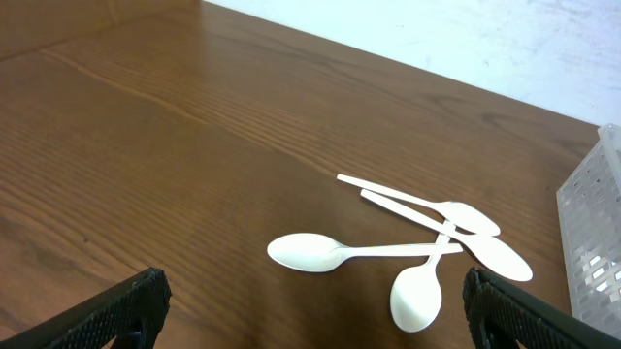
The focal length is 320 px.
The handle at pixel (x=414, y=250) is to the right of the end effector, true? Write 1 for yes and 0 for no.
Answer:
1
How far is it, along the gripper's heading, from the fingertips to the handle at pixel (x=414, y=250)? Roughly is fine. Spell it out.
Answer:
Six inches
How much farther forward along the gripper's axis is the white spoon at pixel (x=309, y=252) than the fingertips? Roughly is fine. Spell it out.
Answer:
Five inches
